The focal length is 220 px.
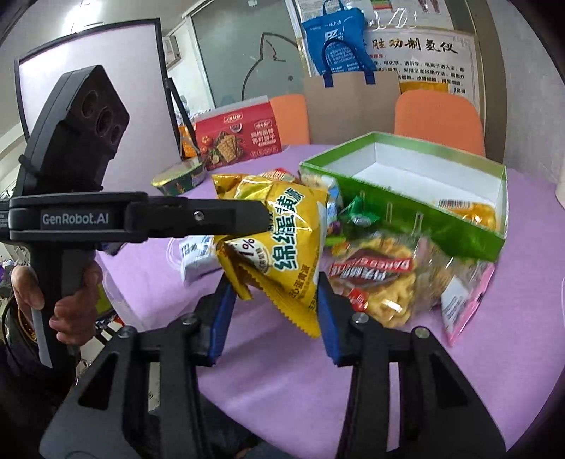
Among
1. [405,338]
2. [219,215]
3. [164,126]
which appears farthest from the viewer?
[164,126]

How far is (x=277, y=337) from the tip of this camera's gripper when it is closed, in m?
0.073

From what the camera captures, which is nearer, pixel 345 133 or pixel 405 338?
pixel 405 338

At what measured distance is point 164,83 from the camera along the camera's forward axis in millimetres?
645

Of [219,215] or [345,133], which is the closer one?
[219,215]

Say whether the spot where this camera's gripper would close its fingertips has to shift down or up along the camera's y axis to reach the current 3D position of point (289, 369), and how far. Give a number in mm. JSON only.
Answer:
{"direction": "down", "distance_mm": 78}

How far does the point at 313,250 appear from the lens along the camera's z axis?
0.114 metres

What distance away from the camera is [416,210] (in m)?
0.178

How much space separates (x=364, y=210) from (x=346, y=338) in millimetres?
187

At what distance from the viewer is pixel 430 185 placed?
294 millimetres

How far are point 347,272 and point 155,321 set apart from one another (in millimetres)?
209

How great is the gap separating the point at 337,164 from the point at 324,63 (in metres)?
0.723

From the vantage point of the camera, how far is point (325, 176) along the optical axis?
0.839ft

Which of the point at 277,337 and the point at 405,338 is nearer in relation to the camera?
the point at 405,338

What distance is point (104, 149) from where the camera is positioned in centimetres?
11.7

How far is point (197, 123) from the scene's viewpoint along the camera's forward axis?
550 mm

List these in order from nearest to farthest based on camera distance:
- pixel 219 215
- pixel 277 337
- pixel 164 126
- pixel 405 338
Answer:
pixel 405 338
pixel 219 215
pixel 277 337
pixel 164 126

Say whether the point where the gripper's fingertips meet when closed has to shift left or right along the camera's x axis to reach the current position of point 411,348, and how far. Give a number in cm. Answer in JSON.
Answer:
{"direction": "right", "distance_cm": 5.1}

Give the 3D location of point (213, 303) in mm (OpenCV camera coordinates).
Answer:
(-26, 36, 88)

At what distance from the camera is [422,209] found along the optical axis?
0.560 feet

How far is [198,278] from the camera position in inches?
9.80

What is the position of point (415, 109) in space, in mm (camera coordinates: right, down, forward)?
(490, -387, 552)

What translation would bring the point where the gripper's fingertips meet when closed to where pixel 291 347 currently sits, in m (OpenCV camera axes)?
(0.014, 0.067, 0.028)

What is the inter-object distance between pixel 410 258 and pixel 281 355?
0.129m

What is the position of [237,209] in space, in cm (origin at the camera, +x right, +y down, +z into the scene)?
(-1.7, -0.6, 10.5)

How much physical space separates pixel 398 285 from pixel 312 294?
0.075m

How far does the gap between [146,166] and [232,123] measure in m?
0.424
